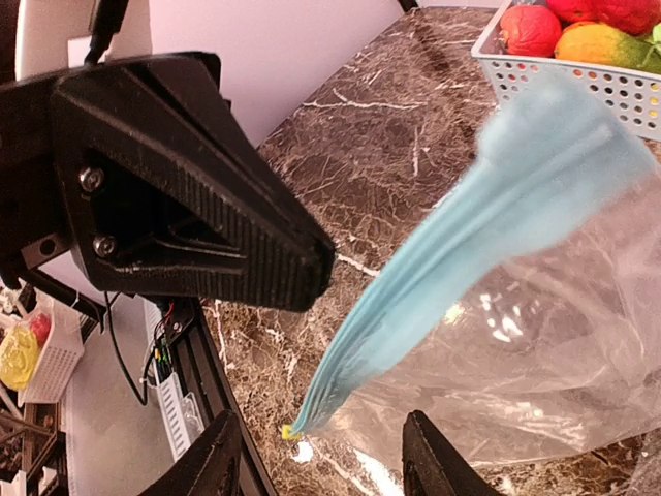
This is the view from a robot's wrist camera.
What distance separates the spot at pixel x=499, y=283 from the camera? Say it as you would aloud. Twenty-seven centimetres
Could you check if the spot at pixel x=373, y=244 is closer to the camera than 50 centimetres? True or false? True
In this picture, how far from the camera is the spot at pixel x=229, y=13? Say it as you would aloud. Fifty-four centimetres
Depth estimate for the spot at pixel x=378, y=175, please. Say it as you would aloud. Forty-two centimetres
For the spot at pixel x=353, y=237 and the spot at pixel x=170, y=353, whose distance to the camera is larger? The spot at pixel x=170, y=353
At what distance from the camera does the spot at pixel x=512, y=426 appear? Say it as you would aloud. Twenty centimetres
What is the distance between the spot at pixel x=353, y=237 and the spot at pixel x=373, y=244, measured point to point? Say it as you would aloud. Three centimetres
